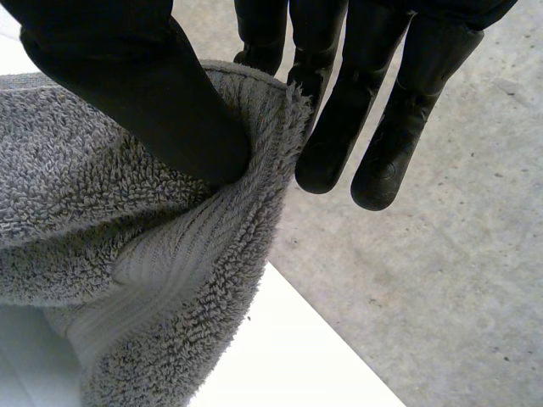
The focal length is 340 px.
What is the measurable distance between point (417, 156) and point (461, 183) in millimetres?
95

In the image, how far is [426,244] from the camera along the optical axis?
0.657 metres

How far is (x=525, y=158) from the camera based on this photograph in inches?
23.46

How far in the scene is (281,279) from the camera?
2.432 feet

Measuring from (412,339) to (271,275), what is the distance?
31.5 centimetres

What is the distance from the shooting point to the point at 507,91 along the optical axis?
601 mm

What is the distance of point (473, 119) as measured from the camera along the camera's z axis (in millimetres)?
622

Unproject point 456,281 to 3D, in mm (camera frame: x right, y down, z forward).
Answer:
(362, 155, 641)

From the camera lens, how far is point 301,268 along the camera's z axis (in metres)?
0.747

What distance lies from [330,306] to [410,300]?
0.537 ft

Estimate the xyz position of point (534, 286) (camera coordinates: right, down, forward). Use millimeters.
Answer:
(480, 154, 597)

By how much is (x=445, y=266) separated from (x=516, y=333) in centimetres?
16.6

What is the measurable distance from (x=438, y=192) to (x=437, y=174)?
0.114 ft

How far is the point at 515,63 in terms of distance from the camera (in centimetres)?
59.6

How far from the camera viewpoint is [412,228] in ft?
2.182

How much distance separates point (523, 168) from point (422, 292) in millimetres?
294

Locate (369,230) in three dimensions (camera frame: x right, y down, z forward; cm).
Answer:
(21.0, 6.1, 69.4)

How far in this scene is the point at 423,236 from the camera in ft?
2.162
